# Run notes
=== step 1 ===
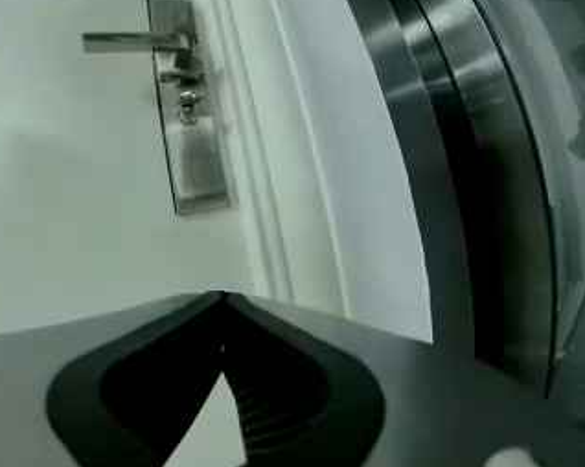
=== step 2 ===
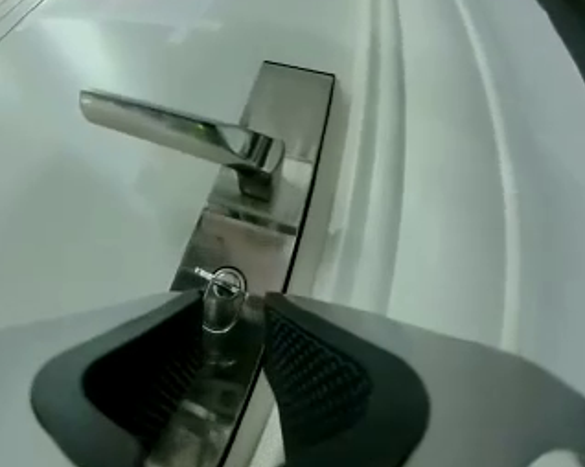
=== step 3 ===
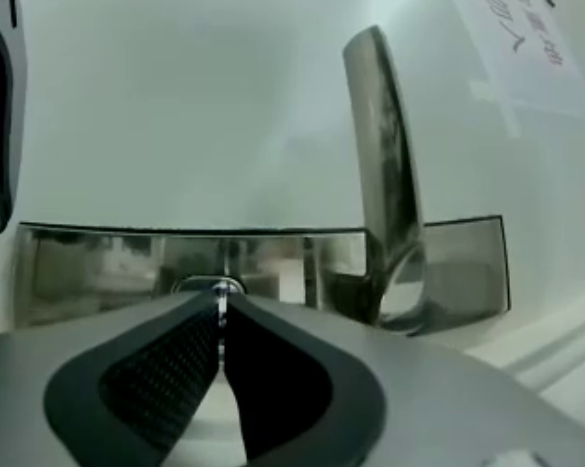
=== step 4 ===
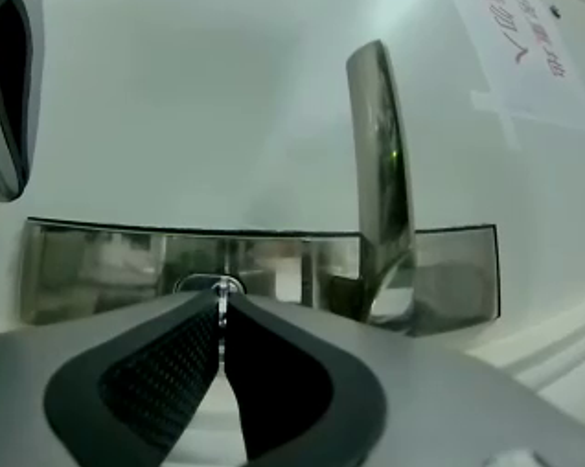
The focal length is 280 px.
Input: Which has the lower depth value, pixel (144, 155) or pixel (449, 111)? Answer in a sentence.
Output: Pixel (144, 155) and pixel (449, 111) differ in depth, and the closer of them is pixel (144, 155).
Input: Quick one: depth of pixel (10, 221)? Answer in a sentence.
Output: The estimated depth of pixel (10, 221) from the camera is 13.1 centimetres.
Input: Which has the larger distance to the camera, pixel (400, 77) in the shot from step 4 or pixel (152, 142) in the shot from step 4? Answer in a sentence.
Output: Between pixel (400, 77) in the shot from step 4 and pixel (152, 142) in the shot from step 4, the object deeper in the scene is pixel (400, 77) in the shot from step 4.
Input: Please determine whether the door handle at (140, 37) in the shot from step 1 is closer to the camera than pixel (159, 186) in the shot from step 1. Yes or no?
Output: yes
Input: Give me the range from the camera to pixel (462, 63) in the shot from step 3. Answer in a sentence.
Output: Relative to the camera, pixel (462, 63) in the shot from step 3 sits at a depth of 21.1 centimetres.
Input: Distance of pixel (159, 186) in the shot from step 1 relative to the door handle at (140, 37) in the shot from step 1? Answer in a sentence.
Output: The door handle at (140, 37) in the shot from step 1 and pixel (159, 186) in the shot from step 1 sit about 18.0 centimetres from each other.
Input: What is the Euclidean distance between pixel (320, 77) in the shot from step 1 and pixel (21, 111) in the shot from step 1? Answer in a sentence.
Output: Pixel (320, 77) in the shot from step 1 and pixel (21, 111) in the shot from step 1 are 43.1 centimetres apart.
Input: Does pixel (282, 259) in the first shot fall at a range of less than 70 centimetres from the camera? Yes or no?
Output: yes
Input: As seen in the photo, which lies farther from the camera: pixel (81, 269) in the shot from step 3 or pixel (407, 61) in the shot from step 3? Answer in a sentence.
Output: Out of pixel (81, 269) in the shot from step 3 and pixel (407, 61) in the shot from step 3, the one further from the camera is pixel (407, 61) in the shot from step 3.
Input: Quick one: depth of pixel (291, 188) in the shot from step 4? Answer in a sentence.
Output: The distance between the lens and pixel (291, 188) in the shot from step 4 is 17.6 centimetres.
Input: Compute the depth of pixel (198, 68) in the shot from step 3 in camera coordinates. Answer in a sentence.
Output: The camera depth at pixel (198, 68) in the shot from step 3 is 16.0 centimetres.
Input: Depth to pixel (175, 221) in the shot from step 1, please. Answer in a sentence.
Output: Pixel (175, 221) in the shot from step 1 has a depth from the camera of 31.7 centimetres.
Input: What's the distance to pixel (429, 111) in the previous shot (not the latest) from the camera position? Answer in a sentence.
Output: The depth of pixel (429, 111) in the previous shot (not the latest) is 19.7 centimetres.
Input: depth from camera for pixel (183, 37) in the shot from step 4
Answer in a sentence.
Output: From the lens, pixel (183, 37) in the shot from step 4 is about 16.5 centimetres away.
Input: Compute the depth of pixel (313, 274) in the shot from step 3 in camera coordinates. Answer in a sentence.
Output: The distance from the camera to pixel (313, 274) in the shot from step 3 is 15.4 centimetres.
